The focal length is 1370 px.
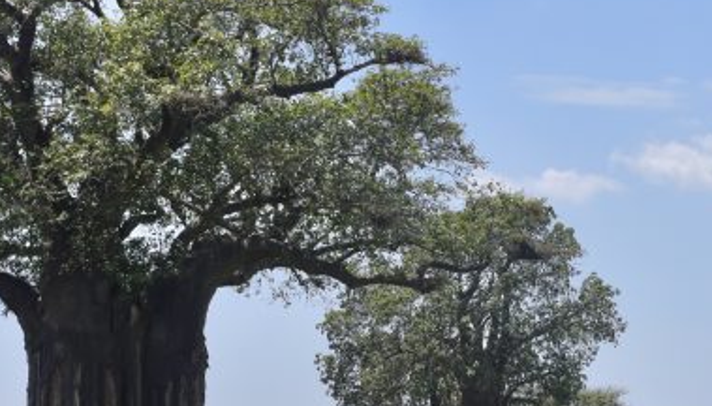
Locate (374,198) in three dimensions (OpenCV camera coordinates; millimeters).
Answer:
(419, -100, 30042)

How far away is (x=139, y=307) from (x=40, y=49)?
20.6 feet

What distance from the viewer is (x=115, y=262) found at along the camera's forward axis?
97.4 ft

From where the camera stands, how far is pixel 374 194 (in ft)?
98.4

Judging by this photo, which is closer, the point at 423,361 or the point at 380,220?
the point at 380,220

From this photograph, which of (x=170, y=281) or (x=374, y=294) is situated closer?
(x=170, y=281)

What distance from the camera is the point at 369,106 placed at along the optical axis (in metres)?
30.6

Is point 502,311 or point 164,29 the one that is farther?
point 502,311

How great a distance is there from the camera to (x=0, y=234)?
99.9ft

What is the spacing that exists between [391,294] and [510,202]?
5728mm

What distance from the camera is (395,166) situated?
3078cm

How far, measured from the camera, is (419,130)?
31393mm

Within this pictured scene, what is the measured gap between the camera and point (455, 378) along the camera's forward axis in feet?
157

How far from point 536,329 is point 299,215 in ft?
60.5

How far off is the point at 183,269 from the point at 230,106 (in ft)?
13.2

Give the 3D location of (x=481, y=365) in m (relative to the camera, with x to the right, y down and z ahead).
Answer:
(4.37, 5.65, 47.36)

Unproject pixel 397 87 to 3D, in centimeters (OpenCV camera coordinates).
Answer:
(95, -262, 3128)

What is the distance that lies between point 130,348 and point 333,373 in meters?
19.9

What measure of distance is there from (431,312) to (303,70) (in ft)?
59.5

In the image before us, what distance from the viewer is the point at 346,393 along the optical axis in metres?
50.5

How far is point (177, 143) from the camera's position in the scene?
30551 millimetres
